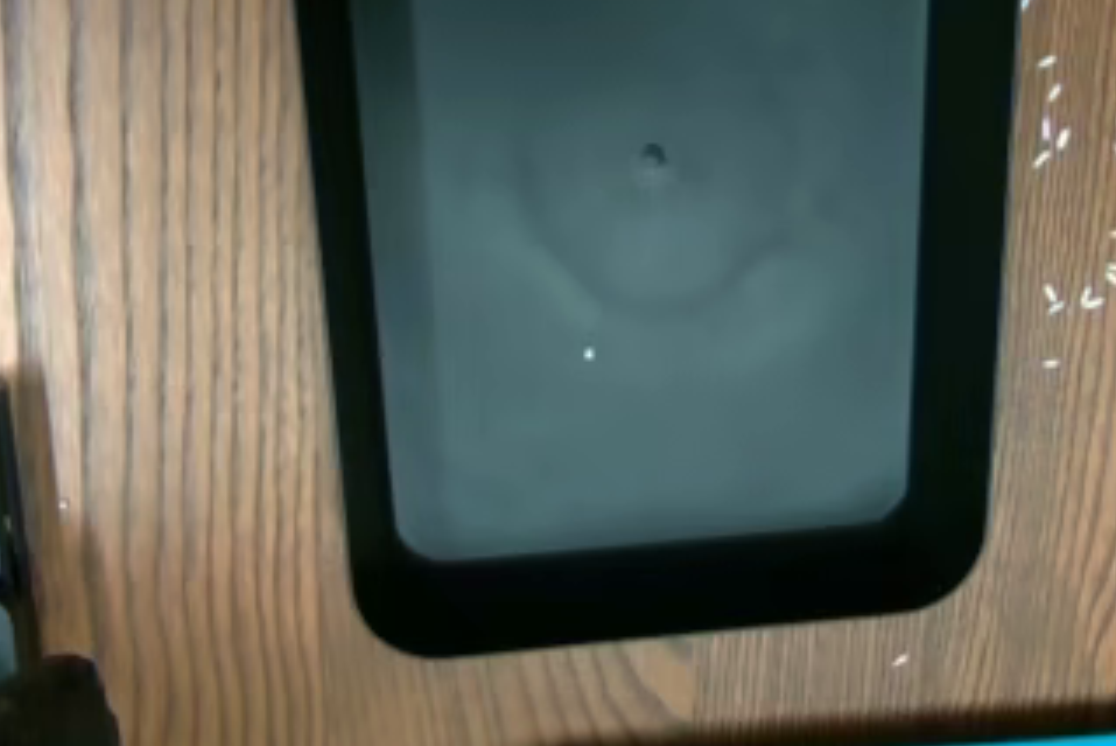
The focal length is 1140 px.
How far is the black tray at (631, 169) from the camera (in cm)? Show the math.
Real size ≈ 20.7 cm
Opposite edges: (313, 169), (1005, 169)
Apparent size = 1005 − 313 = 692 px
Distance from the camera = focal length × real size ÷ apparent size = 1140 × 20.7 ÷ 692 = 34.1 cm
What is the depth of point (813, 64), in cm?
33.6
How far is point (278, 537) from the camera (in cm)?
34.7
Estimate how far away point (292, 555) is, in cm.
34.9
